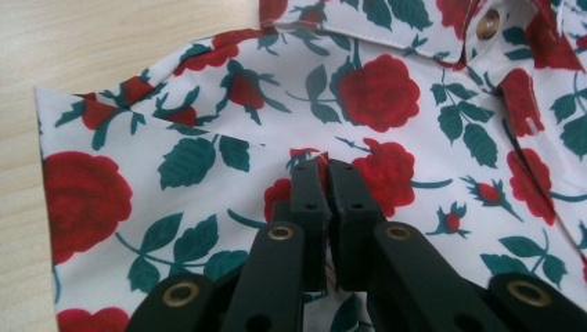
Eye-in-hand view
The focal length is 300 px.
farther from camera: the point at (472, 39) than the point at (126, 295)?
Yes
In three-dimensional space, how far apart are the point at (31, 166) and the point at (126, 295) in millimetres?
Approximately 63 mm
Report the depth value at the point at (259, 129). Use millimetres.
Approximately 125 mm
